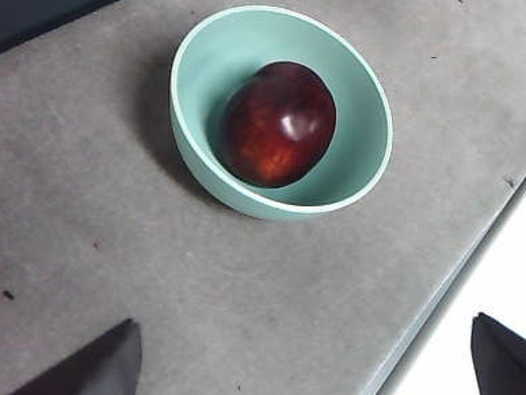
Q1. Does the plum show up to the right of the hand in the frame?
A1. no

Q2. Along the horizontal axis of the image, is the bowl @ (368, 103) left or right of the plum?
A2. right

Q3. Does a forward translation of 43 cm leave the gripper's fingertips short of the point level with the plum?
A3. no

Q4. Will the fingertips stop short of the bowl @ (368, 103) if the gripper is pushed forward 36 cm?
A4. no

